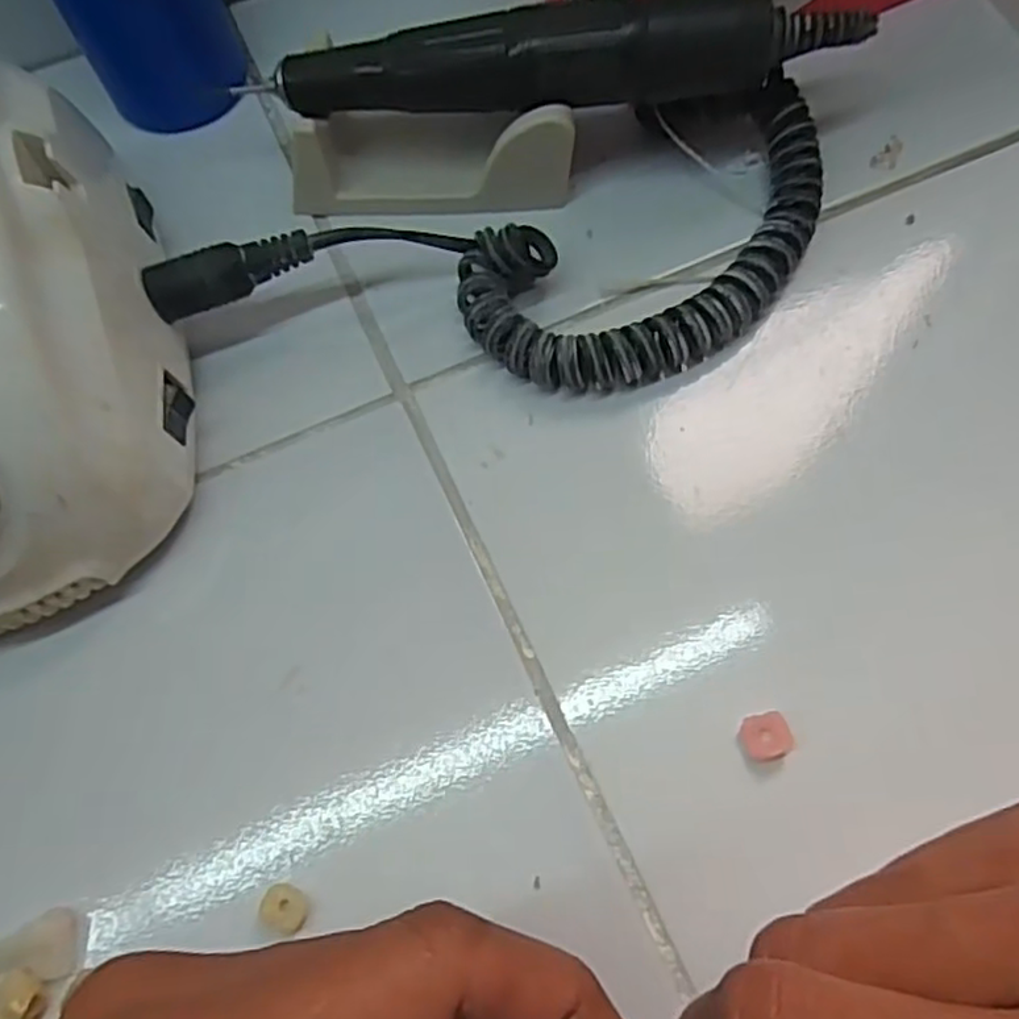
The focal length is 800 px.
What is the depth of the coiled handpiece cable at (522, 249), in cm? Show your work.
Edges: (166, 322), (814, 125)
Real size ≈ 19.9 cm
Size in pixels = √((814 - 166)² + (322 - 125)²) = 677 px
Distance from the camera = focal length · real size / size in pixels = 800 · 19.9 / 677 = 23.5 cm
